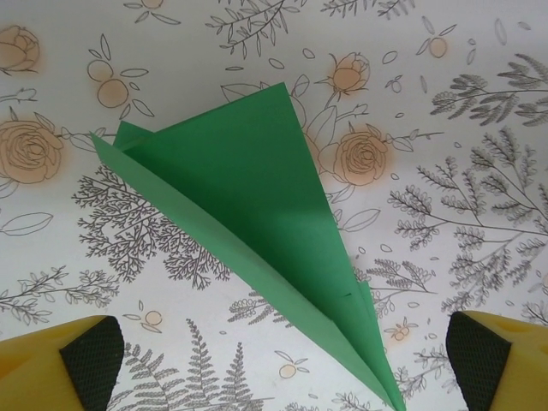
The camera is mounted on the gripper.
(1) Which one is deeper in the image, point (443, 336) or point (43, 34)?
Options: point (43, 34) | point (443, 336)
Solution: point (443, 336)
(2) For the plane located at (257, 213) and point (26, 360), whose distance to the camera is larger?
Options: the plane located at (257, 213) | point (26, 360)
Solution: the plane located at (257, 213)
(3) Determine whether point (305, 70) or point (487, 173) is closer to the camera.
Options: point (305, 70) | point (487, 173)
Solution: point (305, 70)
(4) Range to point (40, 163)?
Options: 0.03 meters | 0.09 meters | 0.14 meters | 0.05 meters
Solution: 0.14 meters
